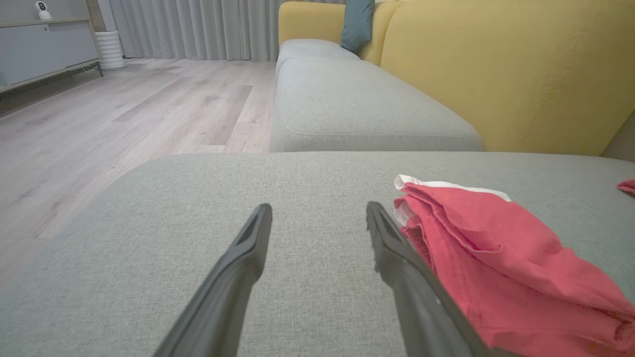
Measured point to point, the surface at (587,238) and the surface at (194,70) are 3199 millimeters apart.
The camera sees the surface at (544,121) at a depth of 555 millimeters.
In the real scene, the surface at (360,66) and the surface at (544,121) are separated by 854 millimeters, point to point.
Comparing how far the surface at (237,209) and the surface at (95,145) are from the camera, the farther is the surface at (95,145).
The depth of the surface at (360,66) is 1204 millimeters.
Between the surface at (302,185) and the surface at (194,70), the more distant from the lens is the surface at (194,70).
